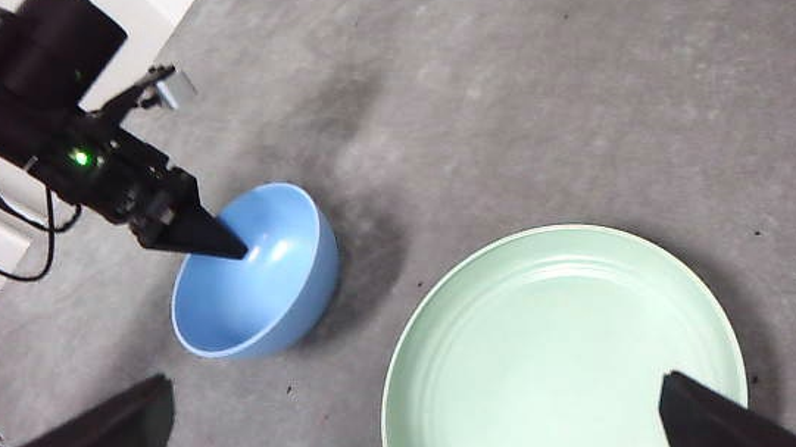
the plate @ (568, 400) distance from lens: 36.4 centimeters.
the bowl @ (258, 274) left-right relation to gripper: Left.
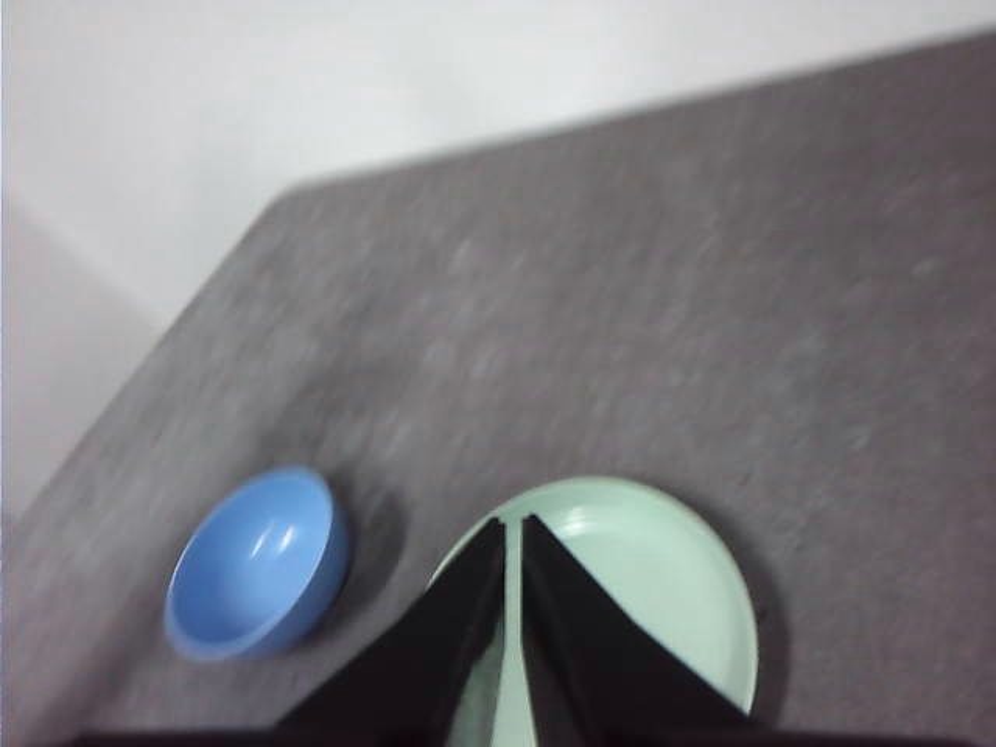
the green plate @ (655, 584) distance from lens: 39.8 centimeters.
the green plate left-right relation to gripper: Right.
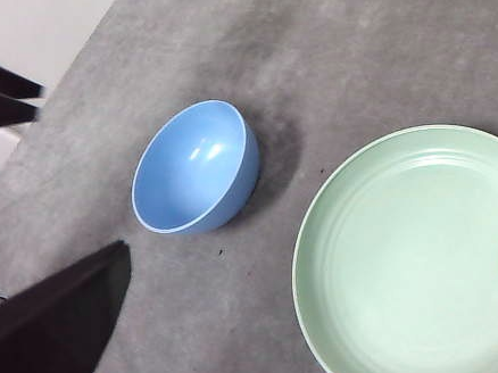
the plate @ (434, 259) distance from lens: 36.7 centimeters.
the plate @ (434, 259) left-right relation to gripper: Right.
